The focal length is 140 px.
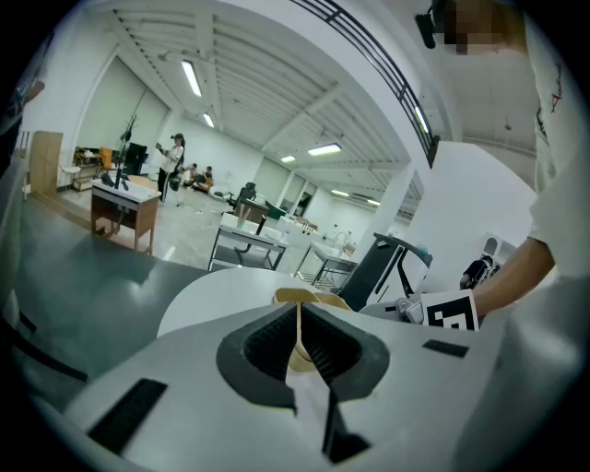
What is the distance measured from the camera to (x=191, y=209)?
284.6 cm

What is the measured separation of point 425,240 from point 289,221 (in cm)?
333.1

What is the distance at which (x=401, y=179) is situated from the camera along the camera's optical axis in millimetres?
1812

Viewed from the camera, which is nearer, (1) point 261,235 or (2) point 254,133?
(1) point 261,235

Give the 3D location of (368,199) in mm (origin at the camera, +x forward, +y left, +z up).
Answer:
(4449, -2466, 1153)

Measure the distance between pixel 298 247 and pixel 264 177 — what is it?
2.791m

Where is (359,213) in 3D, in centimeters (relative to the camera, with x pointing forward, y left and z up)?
(487.2, -229.4, 71.9)

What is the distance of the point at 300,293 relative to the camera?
12.87 inches

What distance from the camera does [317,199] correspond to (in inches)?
192.84

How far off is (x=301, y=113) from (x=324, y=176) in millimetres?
3019

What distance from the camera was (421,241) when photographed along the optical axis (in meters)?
2.029

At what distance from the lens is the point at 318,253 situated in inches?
74.24

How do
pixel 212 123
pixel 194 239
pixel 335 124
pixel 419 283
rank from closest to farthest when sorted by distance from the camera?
pixel 419 283 → pixel 194 239 → pixel 335 124 → pixel 212 123

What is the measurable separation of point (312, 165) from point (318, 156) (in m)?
0.579

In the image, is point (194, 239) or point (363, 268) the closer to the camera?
point (363, 268)

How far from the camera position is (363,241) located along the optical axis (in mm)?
2080

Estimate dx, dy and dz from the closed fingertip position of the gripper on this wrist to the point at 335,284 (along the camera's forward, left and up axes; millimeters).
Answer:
(2210, -662, -855)

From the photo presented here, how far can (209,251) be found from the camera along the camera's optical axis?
190.4cm

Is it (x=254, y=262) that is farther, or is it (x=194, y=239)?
(x=194, y=239)

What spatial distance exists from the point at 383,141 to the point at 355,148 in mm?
848

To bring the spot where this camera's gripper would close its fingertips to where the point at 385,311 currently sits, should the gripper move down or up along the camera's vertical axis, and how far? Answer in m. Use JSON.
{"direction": "down", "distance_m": 0.064}

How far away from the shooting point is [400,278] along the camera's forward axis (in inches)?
45.96

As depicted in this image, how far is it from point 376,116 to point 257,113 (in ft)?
9.458

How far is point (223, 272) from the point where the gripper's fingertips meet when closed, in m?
0.324

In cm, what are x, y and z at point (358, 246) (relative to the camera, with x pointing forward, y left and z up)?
(212.9, -98.4, -22.2)

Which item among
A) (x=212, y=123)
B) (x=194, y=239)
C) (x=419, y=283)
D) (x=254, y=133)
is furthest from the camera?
(x=254, y=133)

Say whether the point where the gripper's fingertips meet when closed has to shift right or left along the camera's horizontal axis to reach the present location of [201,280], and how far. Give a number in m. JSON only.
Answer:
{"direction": "left", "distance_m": 0.233}
